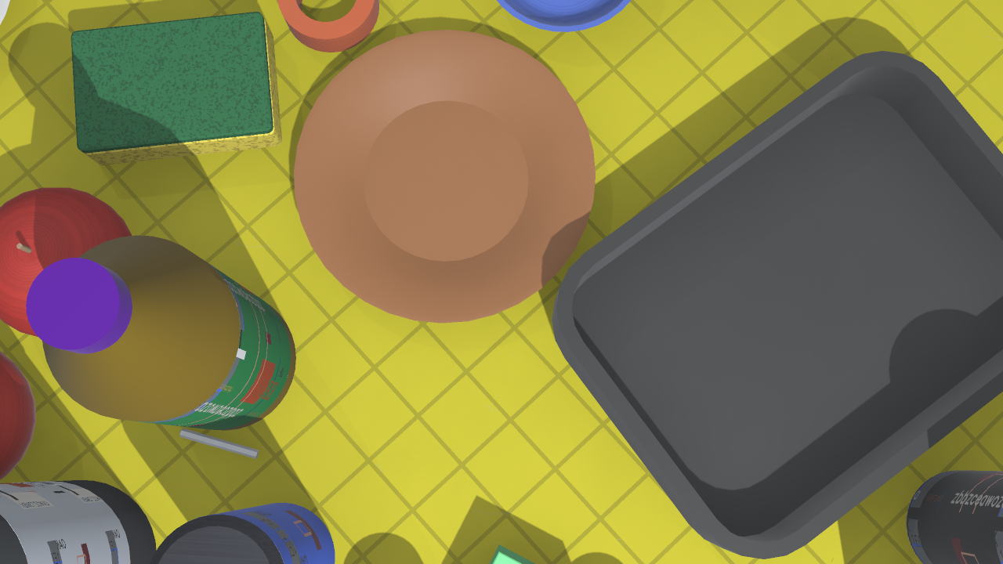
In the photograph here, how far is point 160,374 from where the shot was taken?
40.4cm

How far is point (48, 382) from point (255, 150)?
6.13 inches

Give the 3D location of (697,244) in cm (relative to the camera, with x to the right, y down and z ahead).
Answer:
(10.0, -1.9, 57.3)

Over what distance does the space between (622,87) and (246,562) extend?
31.0cm

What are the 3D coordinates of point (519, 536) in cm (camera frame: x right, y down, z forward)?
(0.9, 12.5, 55.3)

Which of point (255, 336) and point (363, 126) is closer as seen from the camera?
point (255, 336)

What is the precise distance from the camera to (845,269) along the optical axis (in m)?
0.571

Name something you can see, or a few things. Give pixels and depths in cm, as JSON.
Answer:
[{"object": "plate", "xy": [444, 176], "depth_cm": 57.8}]

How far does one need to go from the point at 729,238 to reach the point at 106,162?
1.050ft

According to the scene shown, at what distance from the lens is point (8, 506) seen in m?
0.420

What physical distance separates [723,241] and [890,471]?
5.44 inches

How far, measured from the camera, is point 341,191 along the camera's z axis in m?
0.570

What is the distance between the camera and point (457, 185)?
577 millimetres

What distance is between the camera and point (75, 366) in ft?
1.299

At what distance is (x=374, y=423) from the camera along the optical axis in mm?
562

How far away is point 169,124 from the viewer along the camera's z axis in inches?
21.84

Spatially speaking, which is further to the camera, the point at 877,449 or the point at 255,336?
the point at 877,449
